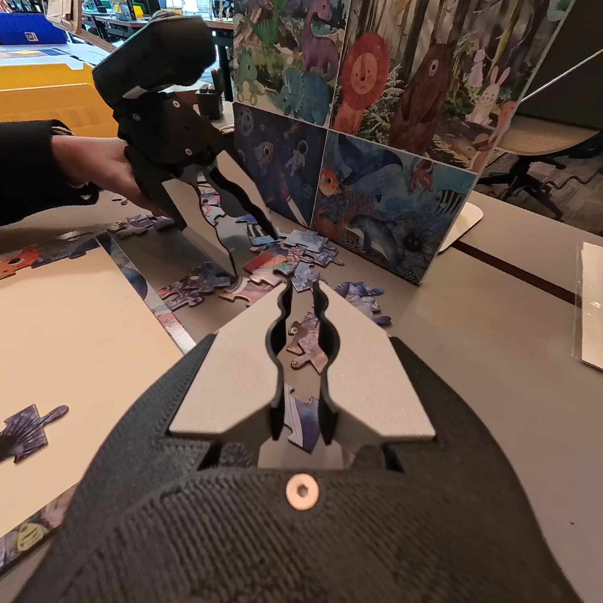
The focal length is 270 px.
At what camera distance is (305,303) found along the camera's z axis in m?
0.260

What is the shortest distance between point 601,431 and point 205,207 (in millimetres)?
452

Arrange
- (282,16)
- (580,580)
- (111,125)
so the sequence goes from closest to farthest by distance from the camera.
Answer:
(580,580), (282,16), (111,125)

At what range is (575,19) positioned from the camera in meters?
0.179

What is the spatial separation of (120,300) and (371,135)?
28.2 centimetres

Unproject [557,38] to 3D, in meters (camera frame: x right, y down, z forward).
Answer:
(0.176, -0.180, 0.186)

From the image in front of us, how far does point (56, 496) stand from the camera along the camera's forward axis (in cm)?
15.1

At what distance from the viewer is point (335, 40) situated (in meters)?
0.240

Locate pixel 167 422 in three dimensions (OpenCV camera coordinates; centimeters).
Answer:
(-3.3, 3.0, 6.6)

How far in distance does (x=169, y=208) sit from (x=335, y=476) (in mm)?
249

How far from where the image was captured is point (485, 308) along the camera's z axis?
0.260 metres

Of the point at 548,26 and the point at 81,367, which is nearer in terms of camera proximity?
the point at 548,26

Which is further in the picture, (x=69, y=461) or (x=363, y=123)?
(x=363, y=123)

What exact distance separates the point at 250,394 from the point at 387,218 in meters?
0.249

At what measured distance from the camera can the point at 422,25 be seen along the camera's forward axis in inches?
7.77

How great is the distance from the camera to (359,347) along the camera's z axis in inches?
3.50

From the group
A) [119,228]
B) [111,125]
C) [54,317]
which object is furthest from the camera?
[111,125]

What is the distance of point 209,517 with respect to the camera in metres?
0.046

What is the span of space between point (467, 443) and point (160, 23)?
25.2cm

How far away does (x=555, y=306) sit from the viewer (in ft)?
0.868

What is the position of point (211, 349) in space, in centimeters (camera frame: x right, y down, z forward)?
(-3.0, 1.6, 8.8)

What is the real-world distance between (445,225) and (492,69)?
0.343 feet
